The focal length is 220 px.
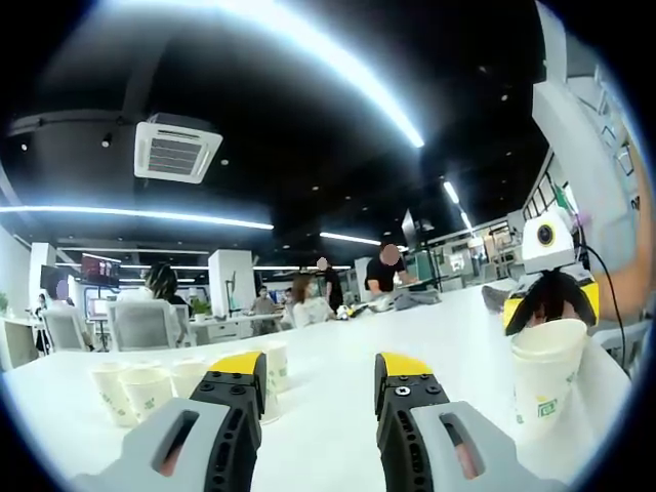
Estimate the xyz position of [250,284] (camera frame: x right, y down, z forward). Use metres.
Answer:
(-2.050, 0.752, 5.742)

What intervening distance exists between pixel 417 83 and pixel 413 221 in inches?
59.19

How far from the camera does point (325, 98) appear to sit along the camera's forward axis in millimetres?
1794

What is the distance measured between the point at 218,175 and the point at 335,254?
359.3 centimetres

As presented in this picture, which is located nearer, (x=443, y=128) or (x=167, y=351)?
(x=167, y=351)

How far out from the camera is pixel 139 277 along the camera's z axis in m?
4.155

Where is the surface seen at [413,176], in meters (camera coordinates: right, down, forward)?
(1.541, -1.395, 3.369)

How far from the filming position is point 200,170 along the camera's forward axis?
2117mm

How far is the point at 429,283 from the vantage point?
1855 mm

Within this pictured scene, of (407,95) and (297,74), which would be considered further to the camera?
(407,95)

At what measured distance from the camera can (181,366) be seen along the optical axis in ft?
0.680

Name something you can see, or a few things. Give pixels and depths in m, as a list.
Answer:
- white desk (339, 379): 0.344 m

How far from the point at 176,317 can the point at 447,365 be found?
1.411m

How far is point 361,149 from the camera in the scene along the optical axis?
264.8cm

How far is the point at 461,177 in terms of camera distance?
3.405m

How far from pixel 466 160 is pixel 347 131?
2211 millimetres

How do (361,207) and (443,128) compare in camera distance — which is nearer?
(443,128)

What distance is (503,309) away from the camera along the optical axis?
47.5 cm
